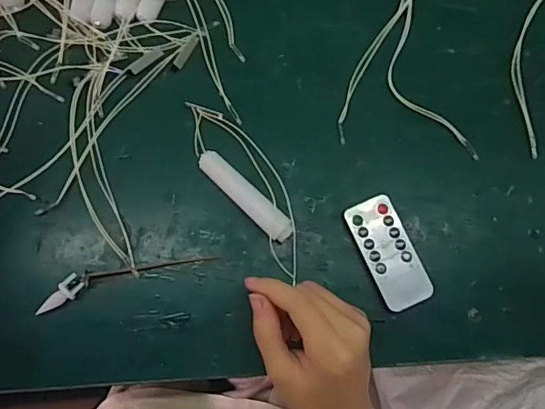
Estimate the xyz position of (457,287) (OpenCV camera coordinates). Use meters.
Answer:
(0.141, 0.063, 0.378)

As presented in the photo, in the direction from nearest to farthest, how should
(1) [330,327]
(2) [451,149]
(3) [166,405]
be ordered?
(1) [330,327] → (2) [451,149] → (3) [166,405]

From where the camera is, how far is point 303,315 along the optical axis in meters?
0.306

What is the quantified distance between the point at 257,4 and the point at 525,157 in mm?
256

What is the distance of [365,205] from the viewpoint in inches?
14.90

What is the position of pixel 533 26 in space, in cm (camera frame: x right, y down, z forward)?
(22.4, -15.4, 42.0)

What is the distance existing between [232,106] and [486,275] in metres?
0.239

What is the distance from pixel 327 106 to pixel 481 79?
0.438ft

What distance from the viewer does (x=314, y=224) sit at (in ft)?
1.243

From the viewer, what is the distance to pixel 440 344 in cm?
36.9

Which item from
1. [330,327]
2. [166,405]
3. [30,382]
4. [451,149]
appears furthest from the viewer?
[166,405]

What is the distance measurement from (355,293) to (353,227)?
1.97 inches

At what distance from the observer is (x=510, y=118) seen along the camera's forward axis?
404mm

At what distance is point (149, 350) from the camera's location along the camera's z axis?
14.03 inches

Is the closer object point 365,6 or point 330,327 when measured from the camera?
point 330,327

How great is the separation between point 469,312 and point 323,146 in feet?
0.551

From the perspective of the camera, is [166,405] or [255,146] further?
[166,405]

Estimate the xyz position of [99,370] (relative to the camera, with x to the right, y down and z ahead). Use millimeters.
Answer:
(-128, 122, 352)

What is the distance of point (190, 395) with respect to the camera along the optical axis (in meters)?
0.624

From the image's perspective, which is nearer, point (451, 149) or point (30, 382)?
point (30, 382)

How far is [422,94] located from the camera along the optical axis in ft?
1.332

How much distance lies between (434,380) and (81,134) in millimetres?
407

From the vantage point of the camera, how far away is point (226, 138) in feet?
1.238
